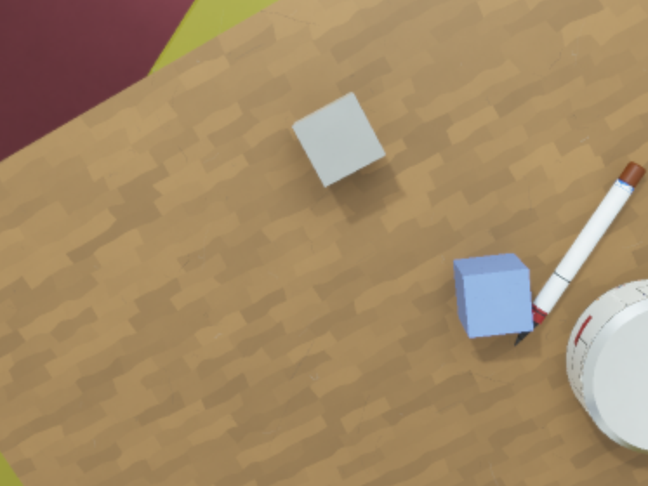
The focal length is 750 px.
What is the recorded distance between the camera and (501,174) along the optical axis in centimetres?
38.4

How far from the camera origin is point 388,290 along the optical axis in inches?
15.71

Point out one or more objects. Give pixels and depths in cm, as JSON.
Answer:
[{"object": "pen", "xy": [584, 243], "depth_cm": 38.3}, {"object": "block", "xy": [337, 139], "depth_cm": 34.9}]

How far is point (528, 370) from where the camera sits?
40.8cm

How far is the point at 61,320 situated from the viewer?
1.329ft

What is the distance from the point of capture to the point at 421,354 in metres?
0.407
